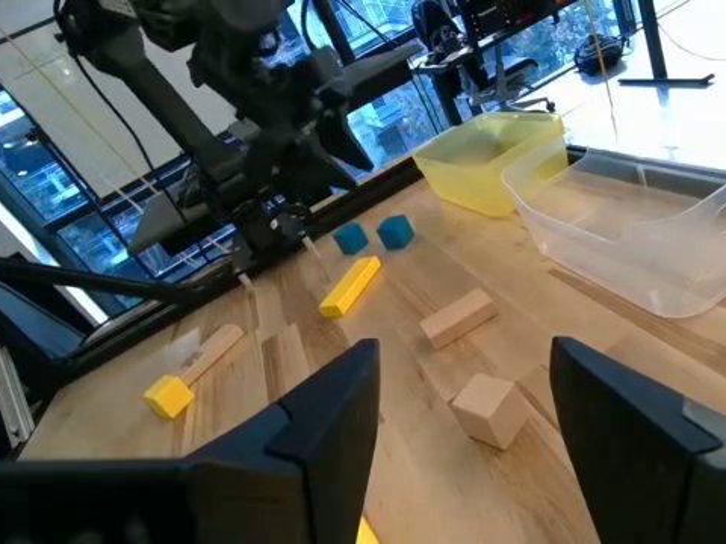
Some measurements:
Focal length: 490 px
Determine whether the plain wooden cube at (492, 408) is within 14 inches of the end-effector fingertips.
yes
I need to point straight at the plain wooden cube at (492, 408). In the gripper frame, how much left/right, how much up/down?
right: 1.2 inches / down: 4.7 inches
